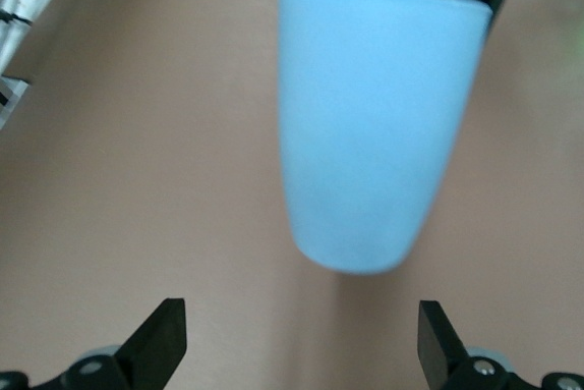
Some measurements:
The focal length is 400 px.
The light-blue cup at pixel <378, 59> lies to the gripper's right.
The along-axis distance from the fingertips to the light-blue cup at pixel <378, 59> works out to 0.7 cm.
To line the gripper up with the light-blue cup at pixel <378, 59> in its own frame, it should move 3.1 cm right and 10.3 cm up.
